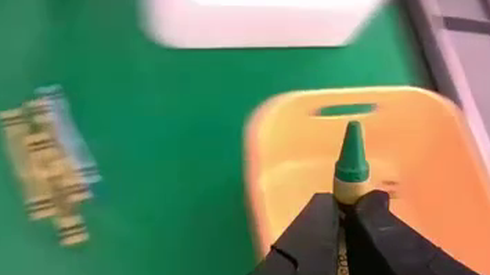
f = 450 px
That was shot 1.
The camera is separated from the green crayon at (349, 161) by 0.10 metres.
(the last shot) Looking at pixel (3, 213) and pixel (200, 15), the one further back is pixel (200, 15).
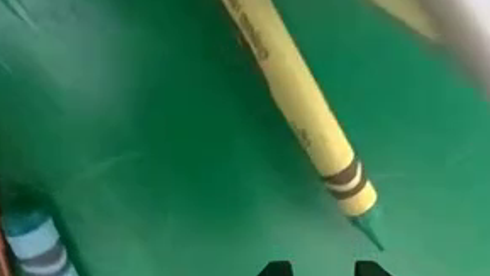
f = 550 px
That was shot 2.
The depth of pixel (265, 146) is 0.12 metres.
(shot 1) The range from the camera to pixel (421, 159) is 0.32 metres.
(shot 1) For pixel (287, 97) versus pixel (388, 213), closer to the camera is pixel (388, 213).
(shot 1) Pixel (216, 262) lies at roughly 0.29 metres from the camera.
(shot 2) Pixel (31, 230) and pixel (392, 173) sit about 0.08 metres from each other.
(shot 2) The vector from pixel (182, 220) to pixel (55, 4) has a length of 0.05 metres.
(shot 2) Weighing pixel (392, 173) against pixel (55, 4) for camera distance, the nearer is pixel (55, 4).
